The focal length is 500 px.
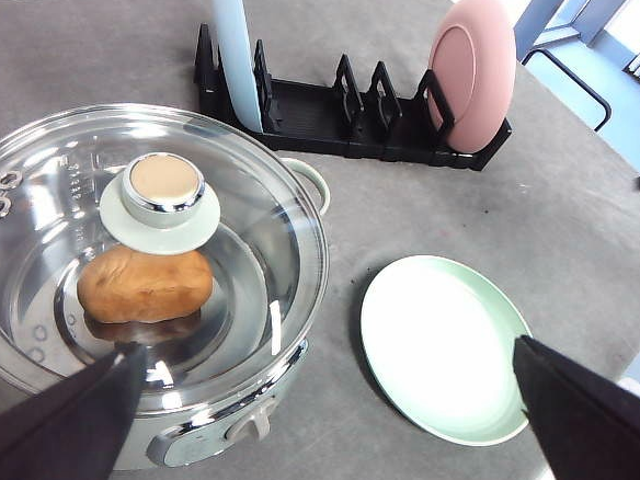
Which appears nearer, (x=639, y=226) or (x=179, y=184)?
(x=179, y=184)

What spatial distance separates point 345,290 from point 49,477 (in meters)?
0.46

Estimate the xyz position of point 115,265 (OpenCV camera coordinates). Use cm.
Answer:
(-14.5, 1.8, 36.1)

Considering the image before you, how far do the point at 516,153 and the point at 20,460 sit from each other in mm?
811

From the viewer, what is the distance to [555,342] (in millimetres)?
577

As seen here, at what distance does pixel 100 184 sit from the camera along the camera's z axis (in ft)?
1.31

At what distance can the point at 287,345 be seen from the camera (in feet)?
1.09

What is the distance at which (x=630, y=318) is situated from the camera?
64.0cm

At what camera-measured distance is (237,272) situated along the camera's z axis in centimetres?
46.2

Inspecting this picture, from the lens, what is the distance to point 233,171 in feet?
1.39

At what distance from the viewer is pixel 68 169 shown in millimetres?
376

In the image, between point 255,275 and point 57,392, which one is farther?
point 255,275

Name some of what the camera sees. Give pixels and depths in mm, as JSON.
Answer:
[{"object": "dish rack", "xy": [346, 124], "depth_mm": 658}, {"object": "grey-covered table", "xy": [586, 221], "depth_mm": 734}]

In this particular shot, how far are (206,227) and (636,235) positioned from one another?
70.7cm

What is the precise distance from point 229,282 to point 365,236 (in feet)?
0.63

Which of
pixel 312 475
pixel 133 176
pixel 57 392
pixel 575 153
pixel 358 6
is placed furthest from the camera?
pixel 358 6

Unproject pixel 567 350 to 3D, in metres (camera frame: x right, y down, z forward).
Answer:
(0.289, 0.129, 0.578)

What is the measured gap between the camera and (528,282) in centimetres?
62.4
